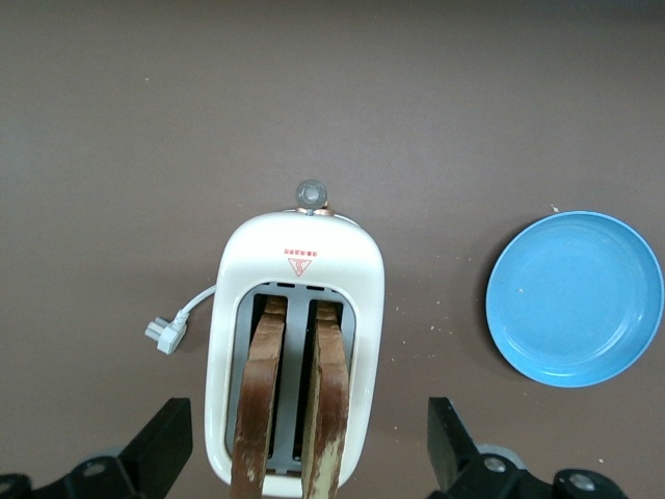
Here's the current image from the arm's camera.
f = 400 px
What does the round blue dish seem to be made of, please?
Probably plastic

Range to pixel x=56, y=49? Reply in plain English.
Approximately 42.8 centimeters.

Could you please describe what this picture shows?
A white toaster holding two slices of bread sits on a brown surface beside an empty blue plate, with dark gripper fingers at the bottom edge.

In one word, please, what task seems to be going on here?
Toasting

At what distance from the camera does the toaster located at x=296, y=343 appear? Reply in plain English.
Somewhere near 30.1 centimeters.

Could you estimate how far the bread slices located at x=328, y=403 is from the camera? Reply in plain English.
The camera is 21.5 centimeters from the bread slices located at x=328, y=403.

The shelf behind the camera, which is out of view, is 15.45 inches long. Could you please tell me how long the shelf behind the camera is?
15.45 inches

